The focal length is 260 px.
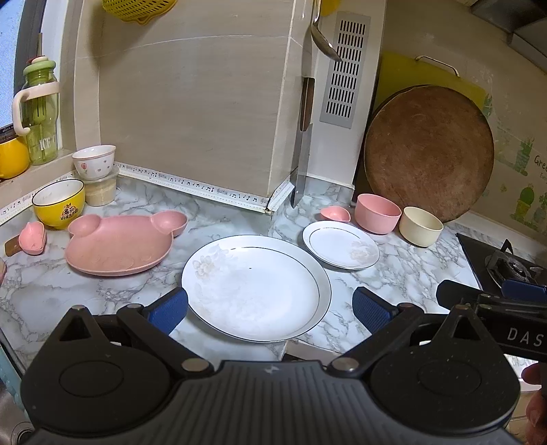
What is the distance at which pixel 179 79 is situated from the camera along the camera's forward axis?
40.0cm

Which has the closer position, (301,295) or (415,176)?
(301,295)

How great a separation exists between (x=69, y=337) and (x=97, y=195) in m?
0.544

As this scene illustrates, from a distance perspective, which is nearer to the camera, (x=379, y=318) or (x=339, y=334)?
(x=379, y=318)

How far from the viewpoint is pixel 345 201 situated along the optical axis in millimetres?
655

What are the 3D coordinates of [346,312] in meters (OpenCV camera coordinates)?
(0.112, 0.124, 0.348)

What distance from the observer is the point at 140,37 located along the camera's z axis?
1.226 ft

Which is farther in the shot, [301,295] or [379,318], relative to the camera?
[301,295]

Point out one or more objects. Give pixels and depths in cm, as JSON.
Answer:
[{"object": "large white gold-rimmed plate", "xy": [256, 288], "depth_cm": 37.0}]

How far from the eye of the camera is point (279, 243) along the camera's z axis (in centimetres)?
42.1

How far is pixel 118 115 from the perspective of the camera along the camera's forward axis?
0.485 m

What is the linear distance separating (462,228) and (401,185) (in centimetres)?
32.7

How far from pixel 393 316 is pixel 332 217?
50.0 centimetres

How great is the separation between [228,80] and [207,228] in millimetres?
277

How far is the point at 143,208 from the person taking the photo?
0.522 meters

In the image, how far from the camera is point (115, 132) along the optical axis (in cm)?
51.1

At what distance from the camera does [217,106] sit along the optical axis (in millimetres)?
406

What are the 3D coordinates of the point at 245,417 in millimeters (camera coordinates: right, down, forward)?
(-5, 39, 42)
